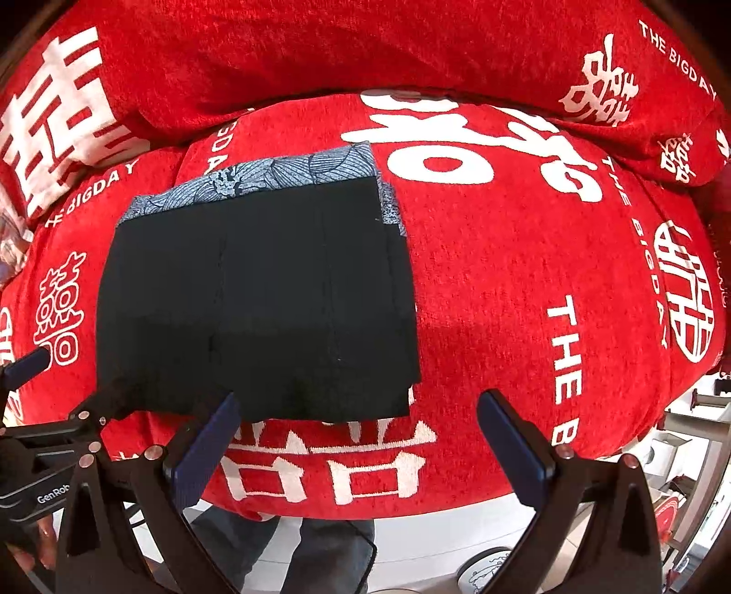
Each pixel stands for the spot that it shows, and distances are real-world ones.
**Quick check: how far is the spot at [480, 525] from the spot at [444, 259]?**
0.833 metres

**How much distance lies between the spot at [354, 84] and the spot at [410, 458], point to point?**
0.442 metres

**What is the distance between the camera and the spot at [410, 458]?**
0.222 metres

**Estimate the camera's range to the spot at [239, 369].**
0.158 metres

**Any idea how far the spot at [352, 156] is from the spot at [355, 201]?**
0.037 metres

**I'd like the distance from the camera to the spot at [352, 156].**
0.179 metres

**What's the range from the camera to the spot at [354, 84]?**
0.283 metres

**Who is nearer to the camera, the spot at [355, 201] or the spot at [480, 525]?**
the spot at [355, 201]

